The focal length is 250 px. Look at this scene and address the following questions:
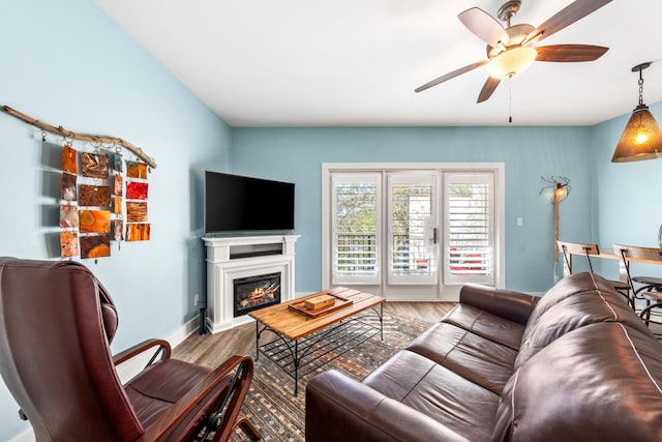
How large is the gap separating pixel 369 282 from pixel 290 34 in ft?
9.84

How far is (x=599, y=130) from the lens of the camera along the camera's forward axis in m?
3.45

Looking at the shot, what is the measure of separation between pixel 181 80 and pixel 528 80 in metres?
3.35

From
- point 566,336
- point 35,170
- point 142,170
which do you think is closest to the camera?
point 566,336

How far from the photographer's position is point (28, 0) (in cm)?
125

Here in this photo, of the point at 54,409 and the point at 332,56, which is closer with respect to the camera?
the point at 54,409

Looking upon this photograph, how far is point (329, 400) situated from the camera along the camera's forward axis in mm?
898

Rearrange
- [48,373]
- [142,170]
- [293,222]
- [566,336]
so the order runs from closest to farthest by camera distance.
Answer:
[48,373]
[566,336]
[142,170]
[293,222]

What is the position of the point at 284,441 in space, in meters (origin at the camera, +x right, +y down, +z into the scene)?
(-0.25, 1.21, 1.36)

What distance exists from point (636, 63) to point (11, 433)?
4.86m

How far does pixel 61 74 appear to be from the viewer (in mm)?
1406

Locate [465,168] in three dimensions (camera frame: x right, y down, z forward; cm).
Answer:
(193, -75, 354)

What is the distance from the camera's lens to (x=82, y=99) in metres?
1.53

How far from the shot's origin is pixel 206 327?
2619 millimetres

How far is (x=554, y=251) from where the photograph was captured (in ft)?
11.6

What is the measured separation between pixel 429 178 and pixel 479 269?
1506 millimetres

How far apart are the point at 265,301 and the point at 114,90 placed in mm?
2384

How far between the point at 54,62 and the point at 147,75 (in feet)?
2.39

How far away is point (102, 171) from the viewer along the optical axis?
1649mm

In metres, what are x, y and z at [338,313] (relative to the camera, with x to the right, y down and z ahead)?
(0.06, 0.73, 1.98)

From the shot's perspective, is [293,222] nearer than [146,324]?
No

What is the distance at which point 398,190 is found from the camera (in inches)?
141

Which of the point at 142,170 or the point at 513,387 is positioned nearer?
the point at 513,387
